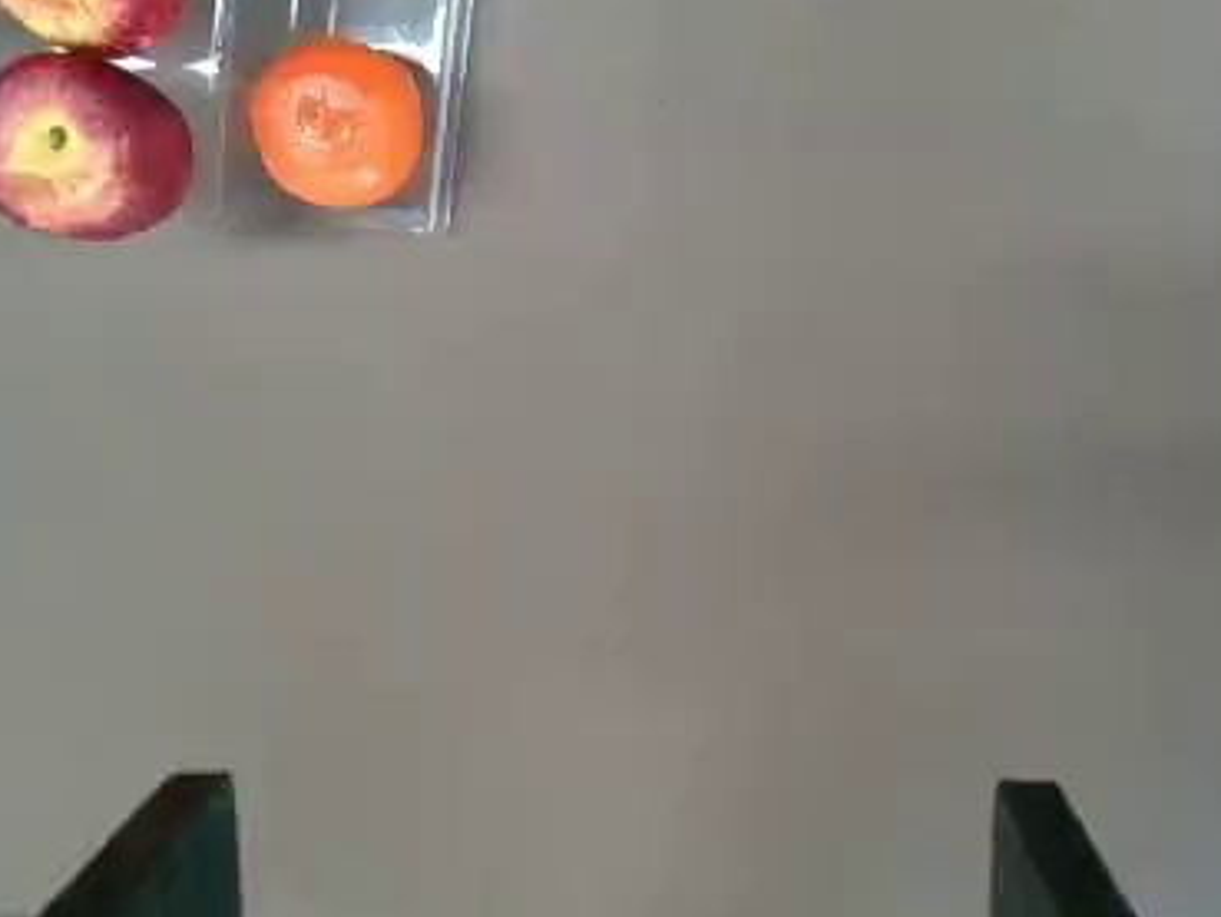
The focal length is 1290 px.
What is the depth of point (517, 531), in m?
0.667
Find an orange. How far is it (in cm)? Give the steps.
Pixel: (335, 107)
Endpoints: (253, 124), (425, 124)
Apparent size = 425 − 253 = 172 px
True size ≈ 7.4 cm
Depth = focal length × true size / apparent size = 1290 × 7.4 / 172 = 55.5 cm
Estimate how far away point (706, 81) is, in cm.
62.3
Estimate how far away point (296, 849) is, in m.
0.705
